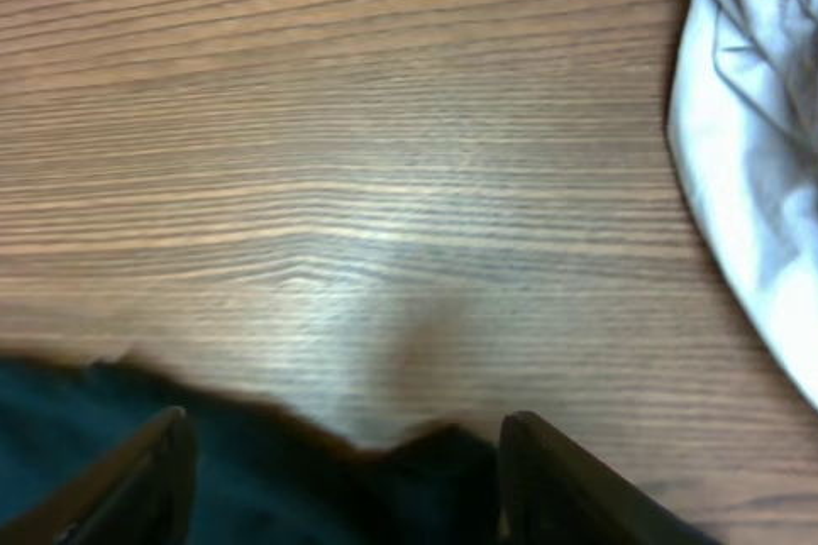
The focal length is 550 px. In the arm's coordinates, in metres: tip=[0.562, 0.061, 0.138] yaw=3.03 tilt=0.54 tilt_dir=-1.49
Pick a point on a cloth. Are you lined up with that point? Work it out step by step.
Cloth: pixel (781, 107)
Spot straight below the gripper: (384, 351)
Error right in the picture ≈ 0.146 m
Error up in the picture ≈ 0.093 m
Picture right, in the arm's axes = (cos(yaw), sin(yaw)) = (cos(3.03), sin(3.03)) = (-0.994, 0.111)
Picture up, in the arm's axes = (-sin(yaw), cos(yaw)) = (-0.111, -0.994)
Move = error right * picture right + error up * picture up = 0.146 * (-0.994, 0.111) + 0.093 * (-0.111, -0.994) = (-0.155, -0.076) m
Goal = tip + move = (0.562, 0.061) + (-0.155, -0.076) = (0.407, -0.015) m
Length of the move = sqrt((-0.155)^2 + (-0.076)^2) = 0.173 m
Lined up (within 0.02 m)? 0.173 >= 0.02, so no
